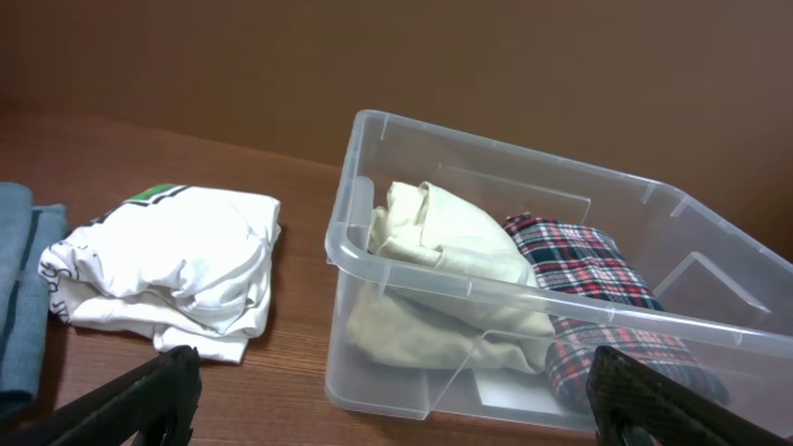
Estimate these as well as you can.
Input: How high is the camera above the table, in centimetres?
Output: It's 24.7 centimetres up.
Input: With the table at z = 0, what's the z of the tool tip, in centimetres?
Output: The tips are 17.2 centimetres up.
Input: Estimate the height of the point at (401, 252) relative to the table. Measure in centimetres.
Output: Its height is 10.0 centimetres.
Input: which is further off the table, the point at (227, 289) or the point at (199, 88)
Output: The point at (199, 88) is higher.
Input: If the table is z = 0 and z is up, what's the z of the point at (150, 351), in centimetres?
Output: It's 0.0 centimetres up.
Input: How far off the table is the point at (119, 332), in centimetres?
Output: It's 0.0 centimetres up.
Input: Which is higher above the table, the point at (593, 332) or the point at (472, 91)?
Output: The point at (472, 91) is higher.
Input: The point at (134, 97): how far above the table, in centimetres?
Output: Its height is 4.0 centimetres.
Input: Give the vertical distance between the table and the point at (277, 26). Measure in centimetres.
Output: It's 17.5 centimetres up.
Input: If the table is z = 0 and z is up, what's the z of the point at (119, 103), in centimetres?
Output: It's 2.6 centimetres up.
